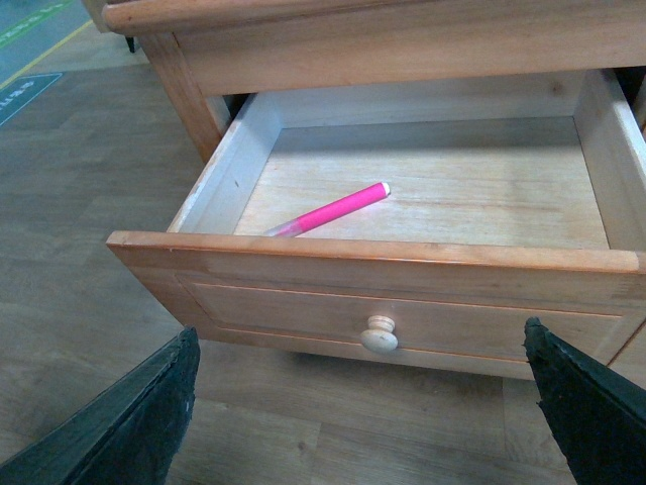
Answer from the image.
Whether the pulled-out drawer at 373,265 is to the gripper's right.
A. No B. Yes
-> B. Yes
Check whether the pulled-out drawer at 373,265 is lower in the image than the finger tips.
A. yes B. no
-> B. no
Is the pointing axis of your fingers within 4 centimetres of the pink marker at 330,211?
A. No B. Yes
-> A. No
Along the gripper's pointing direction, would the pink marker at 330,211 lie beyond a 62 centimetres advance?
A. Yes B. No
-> B. No
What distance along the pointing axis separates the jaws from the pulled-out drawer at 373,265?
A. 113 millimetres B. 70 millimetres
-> A. 113 millimetres
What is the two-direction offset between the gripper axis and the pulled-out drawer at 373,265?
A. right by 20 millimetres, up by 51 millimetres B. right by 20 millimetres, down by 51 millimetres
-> B. right by 20 millimetres, down by 51 millimetres
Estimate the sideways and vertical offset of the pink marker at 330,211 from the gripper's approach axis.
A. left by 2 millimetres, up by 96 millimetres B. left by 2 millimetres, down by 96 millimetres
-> B. left by 2 millimetres, down by 96 millimetres
